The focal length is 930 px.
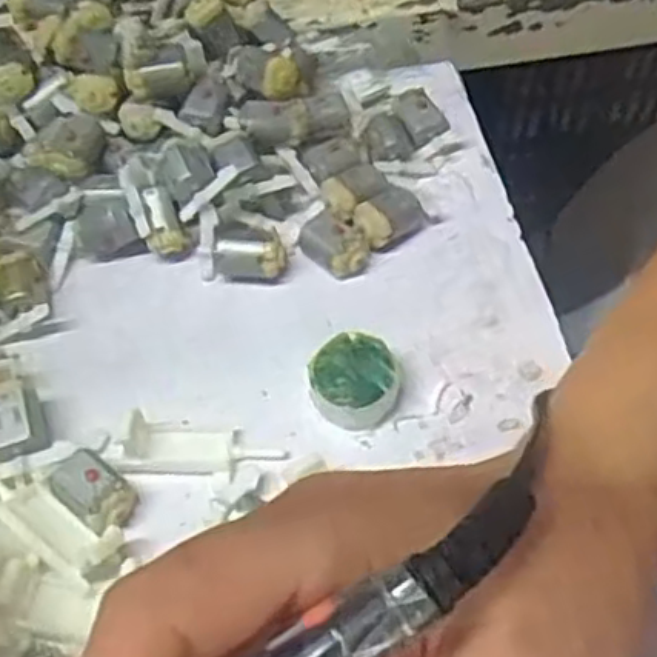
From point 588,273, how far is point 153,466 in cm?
69.4

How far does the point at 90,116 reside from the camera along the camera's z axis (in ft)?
1.330

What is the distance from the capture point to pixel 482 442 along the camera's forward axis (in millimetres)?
346

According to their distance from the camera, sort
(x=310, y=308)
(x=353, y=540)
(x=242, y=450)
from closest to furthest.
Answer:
1. (x=353, y=540)
2. (x=242, y=450)
3. (x=310, y=308)

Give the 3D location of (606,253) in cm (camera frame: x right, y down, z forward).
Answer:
(27.8, -7.6, 93.2)

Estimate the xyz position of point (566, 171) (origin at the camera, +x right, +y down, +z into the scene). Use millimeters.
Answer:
(278, -183, 1081)

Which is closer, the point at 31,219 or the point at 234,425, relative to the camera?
the point at 234,425

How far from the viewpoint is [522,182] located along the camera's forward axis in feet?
3.545

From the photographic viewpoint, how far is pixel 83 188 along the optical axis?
39.6cm

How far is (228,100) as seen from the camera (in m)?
0.420

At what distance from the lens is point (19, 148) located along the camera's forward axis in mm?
423

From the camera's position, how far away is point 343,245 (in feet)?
1.240

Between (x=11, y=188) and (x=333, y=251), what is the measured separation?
0.146 meters

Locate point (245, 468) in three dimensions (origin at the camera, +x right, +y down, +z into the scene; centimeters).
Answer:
(-3.0, 5.0, 33.6)

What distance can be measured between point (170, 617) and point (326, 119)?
0.983 ft

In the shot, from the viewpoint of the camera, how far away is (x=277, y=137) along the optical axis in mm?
407

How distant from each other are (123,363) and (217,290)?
50mm

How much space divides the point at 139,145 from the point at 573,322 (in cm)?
63.9

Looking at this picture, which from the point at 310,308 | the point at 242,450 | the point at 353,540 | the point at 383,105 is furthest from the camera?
the point at 383,105

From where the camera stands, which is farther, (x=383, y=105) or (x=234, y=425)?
(x=383, y=105)

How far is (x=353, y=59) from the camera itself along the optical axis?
1.502 ft

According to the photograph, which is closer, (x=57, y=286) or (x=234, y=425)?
(x=234, y=425)

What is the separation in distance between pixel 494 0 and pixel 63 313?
0.275 metres
